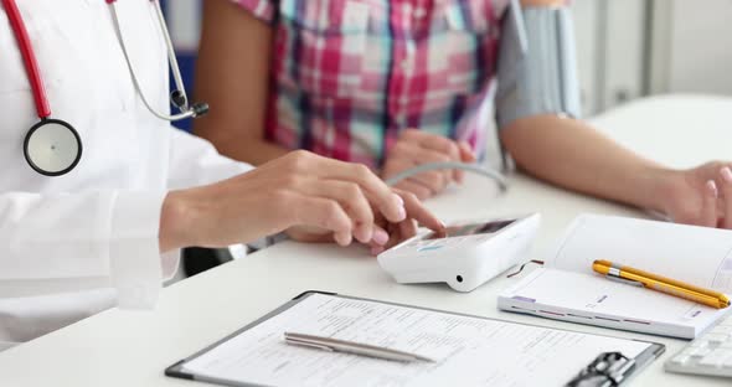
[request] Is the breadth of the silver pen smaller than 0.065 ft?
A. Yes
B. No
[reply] A
